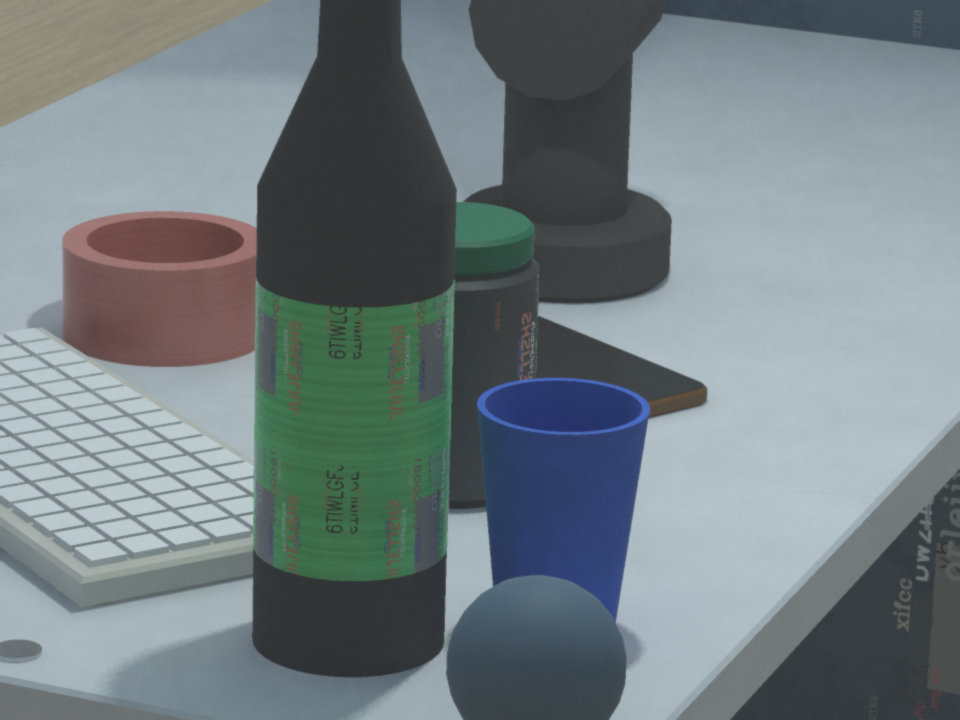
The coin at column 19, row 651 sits 155 cm from the camera.
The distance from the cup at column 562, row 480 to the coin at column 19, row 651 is 22 cm.
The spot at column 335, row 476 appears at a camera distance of 151 cm.
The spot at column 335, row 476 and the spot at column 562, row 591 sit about 11 cm from each other.
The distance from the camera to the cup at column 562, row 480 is 154 cm.
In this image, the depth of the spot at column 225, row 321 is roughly 189 cm.
